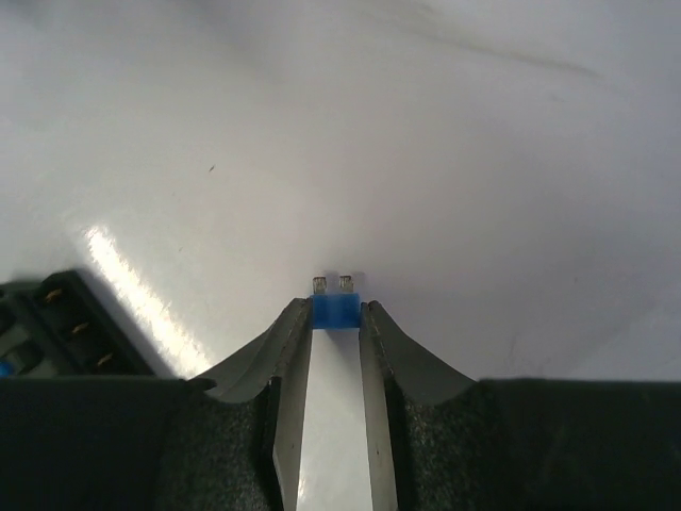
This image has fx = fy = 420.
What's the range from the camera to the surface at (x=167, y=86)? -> Approx. 154 mm.
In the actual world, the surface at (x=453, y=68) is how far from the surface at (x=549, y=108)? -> Approx. 37 mm.
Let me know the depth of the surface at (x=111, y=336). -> Approx. 156 mm.
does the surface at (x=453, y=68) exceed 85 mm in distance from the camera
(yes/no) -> Yes.
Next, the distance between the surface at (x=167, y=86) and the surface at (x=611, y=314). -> Approx. 184 mm.
